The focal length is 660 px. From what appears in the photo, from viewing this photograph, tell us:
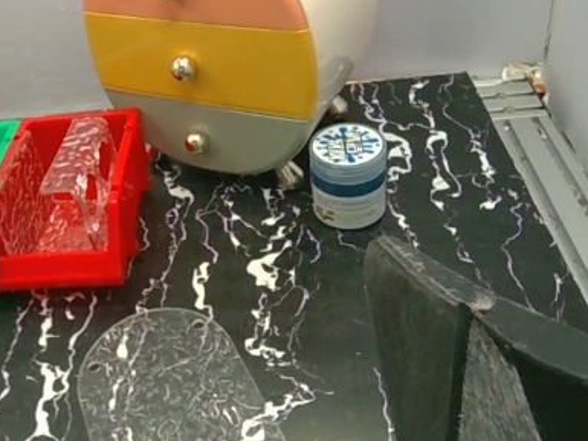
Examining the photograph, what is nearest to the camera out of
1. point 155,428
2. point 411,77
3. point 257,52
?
point 155,428

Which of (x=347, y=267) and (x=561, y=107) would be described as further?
(x=561, y=107)

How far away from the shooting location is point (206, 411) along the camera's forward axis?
460 mm

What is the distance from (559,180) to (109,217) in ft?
1.347

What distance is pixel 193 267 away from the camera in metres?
0.565

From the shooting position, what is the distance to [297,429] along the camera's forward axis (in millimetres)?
449

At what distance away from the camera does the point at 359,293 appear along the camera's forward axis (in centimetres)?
53.3

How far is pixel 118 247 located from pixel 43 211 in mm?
139

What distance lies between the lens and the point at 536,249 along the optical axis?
557 millimetres

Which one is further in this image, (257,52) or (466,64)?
(466,64)

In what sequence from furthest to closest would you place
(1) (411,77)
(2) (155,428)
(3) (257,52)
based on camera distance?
(1) (411,77)
(3) (257,52)
(2) (155,428)

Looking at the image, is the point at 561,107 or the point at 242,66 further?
the point at 561,107

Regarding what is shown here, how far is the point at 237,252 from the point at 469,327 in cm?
48.5

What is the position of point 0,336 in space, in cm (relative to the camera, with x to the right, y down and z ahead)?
(-23.9, 9.5, 52.1)

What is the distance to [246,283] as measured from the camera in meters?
0.549

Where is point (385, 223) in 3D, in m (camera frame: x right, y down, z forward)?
(0.077, 0.002, 0.591)

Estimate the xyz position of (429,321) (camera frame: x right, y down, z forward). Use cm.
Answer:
(2.2, 1.6, 11.3)

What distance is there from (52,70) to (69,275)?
34.6 centimetres

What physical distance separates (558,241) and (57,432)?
41.4 centimetres

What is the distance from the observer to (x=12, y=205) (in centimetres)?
55.6

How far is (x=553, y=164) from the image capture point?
26.21 inches

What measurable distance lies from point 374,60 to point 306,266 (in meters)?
0.319

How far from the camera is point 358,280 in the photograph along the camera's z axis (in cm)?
54.4
